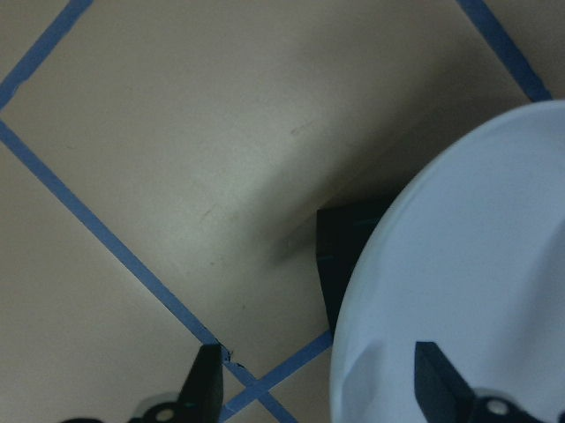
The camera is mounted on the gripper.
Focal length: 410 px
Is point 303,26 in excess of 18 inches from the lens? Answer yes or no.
No

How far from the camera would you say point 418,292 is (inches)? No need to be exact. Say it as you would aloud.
Eight inches

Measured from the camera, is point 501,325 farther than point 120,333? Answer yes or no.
No

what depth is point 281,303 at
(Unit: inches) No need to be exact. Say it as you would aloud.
Ten inches

